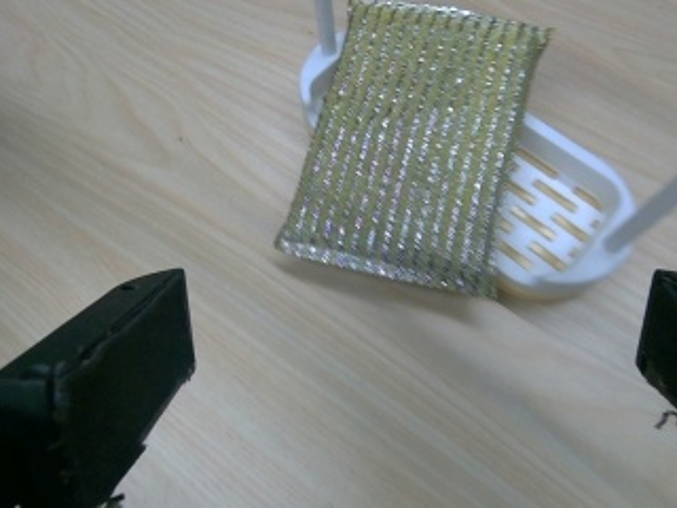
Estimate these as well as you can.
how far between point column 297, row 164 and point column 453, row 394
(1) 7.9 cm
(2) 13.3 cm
2
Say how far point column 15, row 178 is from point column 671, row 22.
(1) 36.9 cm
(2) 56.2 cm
1
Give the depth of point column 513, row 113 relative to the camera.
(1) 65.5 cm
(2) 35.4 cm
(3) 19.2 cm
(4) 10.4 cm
3
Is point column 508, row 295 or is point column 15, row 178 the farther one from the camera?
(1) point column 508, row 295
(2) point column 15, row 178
2
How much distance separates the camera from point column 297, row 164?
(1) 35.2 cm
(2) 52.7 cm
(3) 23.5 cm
3
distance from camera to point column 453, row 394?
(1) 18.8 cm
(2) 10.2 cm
1
